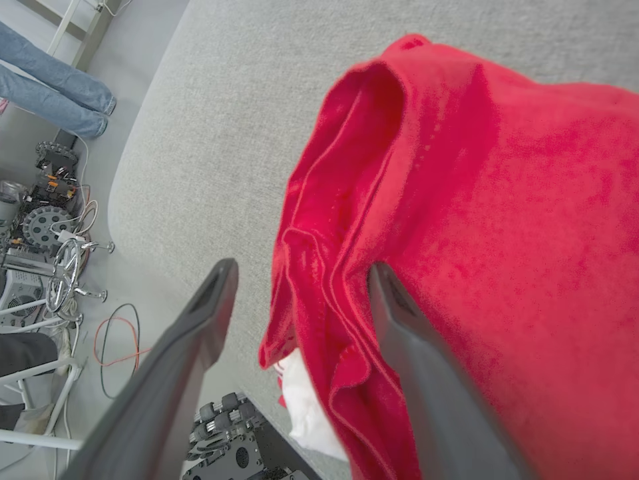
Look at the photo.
Depth reading at the surface at (x=45, y=280) (cm)? Return JSON. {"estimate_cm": 131.6}
If you stretched a string from the surface at (x=626, y=47) straight to the surface at (x=45, y=280), how long would it be (cm)? Return JSON. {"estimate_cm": 179.3}
please estimate depth for the surface at (x=178, y=291)
Report lengths in cm. Return JSON. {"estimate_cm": 26.5}
Which one is deeper in the image, the surface at (x=6, y=284) or the surface at (x=171, y=370)? Return JSON. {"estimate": "surface at (x=6, y=284)"}
